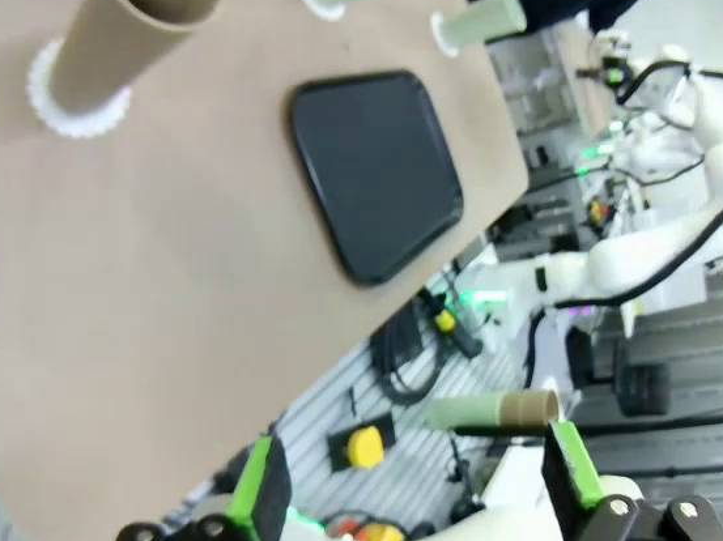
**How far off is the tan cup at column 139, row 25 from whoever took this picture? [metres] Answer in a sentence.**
The depth of the tan cup at column 139, row 25 is 0.23 metres.

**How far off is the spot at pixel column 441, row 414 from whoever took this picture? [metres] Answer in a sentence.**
The depth of the spot at pixel column 441, row 414 is 0.88 metres.

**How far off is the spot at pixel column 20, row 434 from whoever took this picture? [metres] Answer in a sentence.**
The depth of the spot at pixel column 20, row 434 is 0.27 metres.

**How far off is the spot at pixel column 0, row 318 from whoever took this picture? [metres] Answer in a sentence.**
The depth of the spot at pixel column 0, row 318 is 0.28 metres.

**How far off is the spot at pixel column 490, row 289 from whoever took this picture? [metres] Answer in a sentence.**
The depth of the spot at pixel column 490, row 289 is 1.06 metres.

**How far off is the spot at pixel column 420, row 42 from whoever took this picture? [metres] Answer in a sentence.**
The depth of the spot at pixel column 420, row 42 is 0.80 metres.

